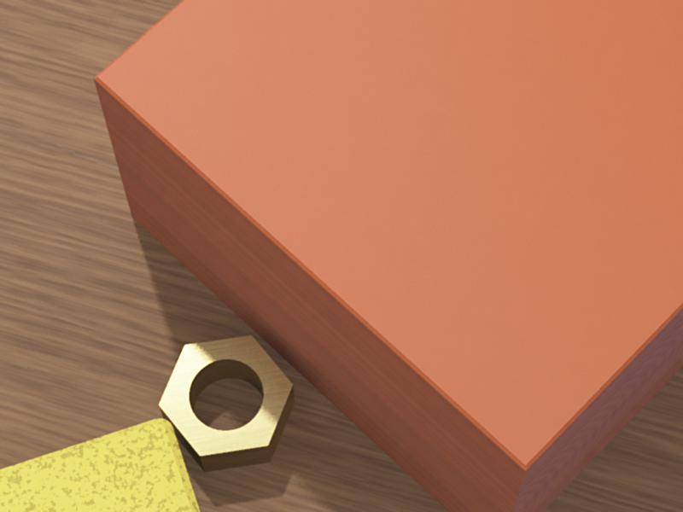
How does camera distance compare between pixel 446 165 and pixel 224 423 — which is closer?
pixel 446 165

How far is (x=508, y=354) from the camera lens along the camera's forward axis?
455 mm

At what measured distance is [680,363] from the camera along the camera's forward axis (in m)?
0.538

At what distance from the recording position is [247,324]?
21.85 inches

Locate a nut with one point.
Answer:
[214, 368]

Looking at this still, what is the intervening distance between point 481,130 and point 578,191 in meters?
0.028

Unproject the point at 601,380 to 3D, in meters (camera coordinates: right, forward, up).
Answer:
(0.061, 0.453, -0.029)

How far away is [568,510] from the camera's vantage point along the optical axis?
0.534 meters

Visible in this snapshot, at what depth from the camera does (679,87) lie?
0.481m

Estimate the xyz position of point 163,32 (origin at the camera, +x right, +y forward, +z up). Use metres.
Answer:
(-0.045, 0.487, 0.056)

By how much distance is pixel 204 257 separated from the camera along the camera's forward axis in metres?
0.534

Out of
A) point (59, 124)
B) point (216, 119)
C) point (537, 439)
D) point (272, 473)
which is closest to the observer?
point (537, 439)

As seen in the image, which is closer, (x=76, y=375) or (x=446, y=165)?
(x=446, y=165)

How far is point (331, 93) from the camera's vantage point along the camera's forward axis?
481 millimetres

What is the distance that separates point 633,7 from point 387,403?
0.119 meters

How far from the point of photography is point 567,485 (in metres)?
0.534

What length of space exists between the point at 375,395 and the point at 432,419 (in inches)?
1.17

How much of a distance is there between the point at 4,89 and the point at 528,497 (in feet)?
0.688
